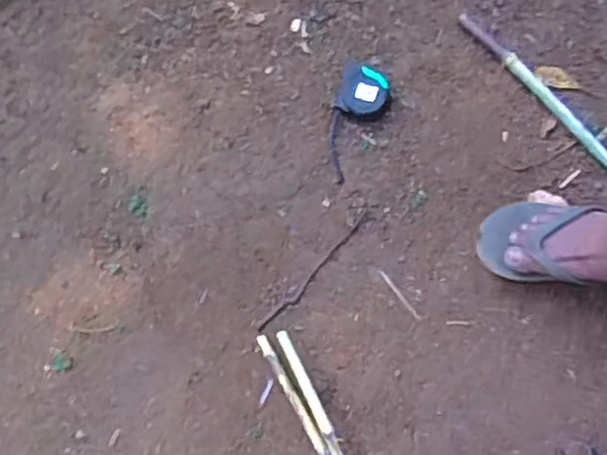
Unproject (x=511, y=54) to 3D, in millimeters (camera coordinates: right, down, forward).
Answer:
(300, -248, 996)

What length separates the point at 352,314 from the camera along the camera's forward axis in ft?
3.01

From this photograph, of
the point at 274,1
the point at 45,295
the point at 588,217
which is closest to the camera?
the point at 588,217

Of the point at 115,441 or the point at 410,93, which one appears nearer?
the point at 115,441

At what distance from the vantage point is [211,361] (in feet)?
2.99

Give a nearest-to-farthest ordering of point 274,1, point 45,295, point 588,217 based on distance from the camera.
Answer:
point 588,217 < point 45,295 < point 274,1

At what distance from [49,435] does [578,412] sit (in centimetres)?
70.0

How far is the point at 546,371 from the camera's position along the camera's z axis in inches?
35.12

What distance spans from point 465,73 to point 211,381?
0.56m

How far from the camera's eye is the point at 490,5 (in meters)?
1.03

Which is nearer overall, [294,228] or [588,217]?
[588,217]

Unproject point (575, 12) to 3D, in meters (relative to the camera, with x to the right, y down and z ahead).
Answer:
(0.400, -0.314, 1.017)

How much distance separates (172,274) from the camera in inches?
37.19

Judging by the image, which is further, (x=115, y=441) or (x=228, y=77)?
(x=228, y=77)

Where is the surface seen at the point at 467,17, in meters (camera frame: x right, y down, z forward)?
(0.240, -0.304, 1.013)

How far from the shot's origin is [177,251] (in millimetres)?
952

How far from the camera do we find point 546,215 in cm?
88.1

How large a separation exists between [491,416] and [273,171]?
0.45 metres

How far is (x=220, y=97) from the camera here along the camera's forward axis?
1.02 metres

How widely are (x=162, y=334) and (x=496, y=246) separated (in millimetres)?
460

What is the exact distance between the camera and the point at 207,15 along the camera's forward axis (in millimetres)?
1053

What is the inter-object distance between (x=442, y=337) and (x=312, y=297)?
0.18 metres

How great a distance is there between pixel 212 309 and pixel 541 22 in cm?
63.4
